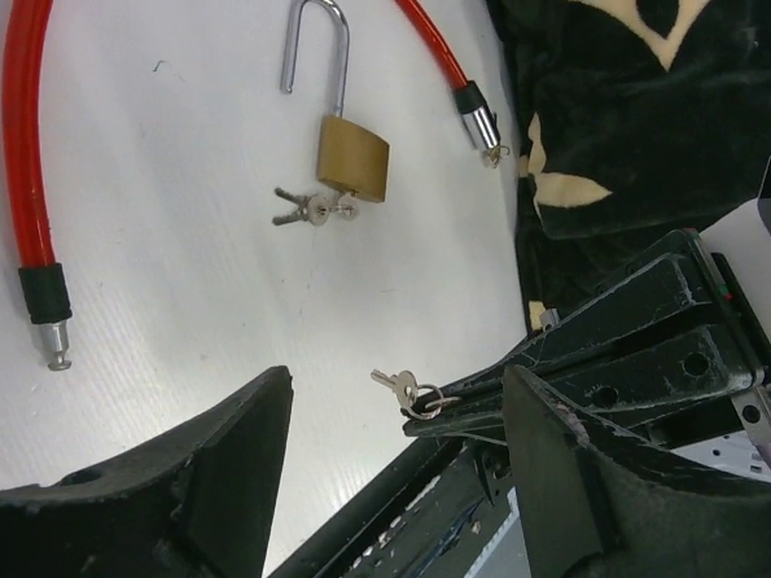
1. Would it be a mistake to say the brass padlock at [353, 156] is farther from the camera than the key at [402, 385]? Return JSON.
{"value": "no"}
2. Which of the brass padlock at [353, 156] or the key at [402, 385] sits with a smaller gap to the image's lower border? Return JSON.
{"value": "the key"}
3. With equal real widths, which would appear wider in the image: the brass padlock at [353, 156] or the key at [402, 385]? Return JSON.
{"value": "the key"}
